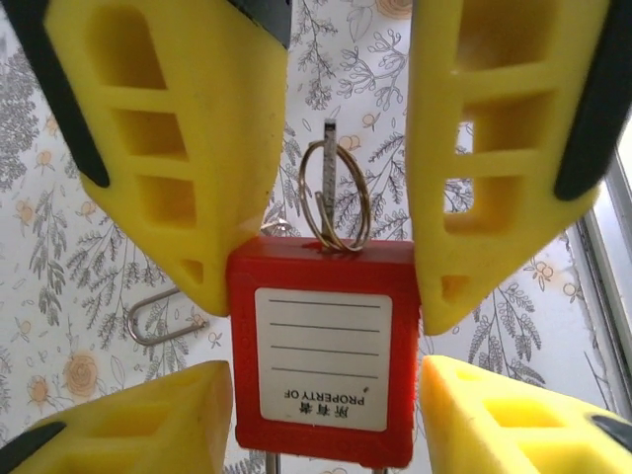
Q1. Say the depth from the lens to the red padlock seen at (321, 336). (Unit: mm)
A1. 75

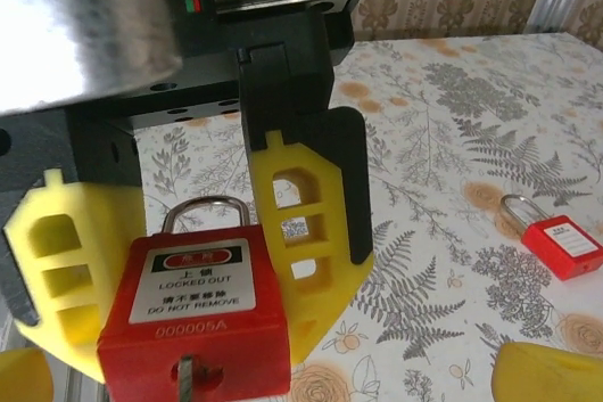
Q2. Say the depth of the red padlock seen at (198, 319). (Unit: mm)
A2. 91

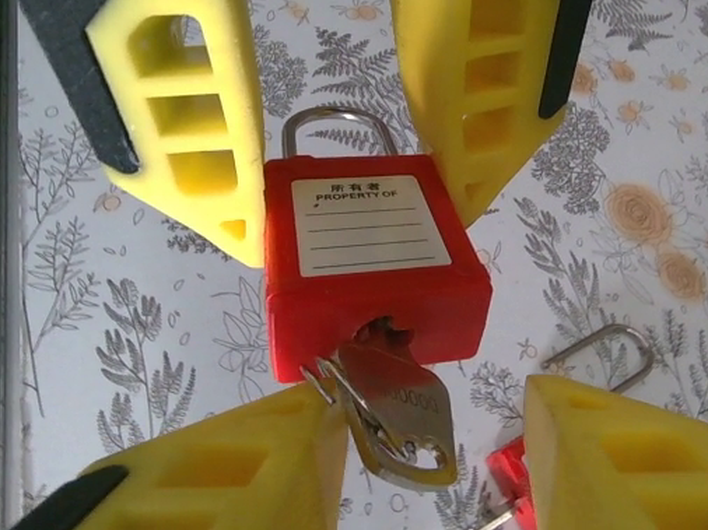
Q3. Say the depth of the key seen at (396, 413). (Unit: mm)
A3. 79

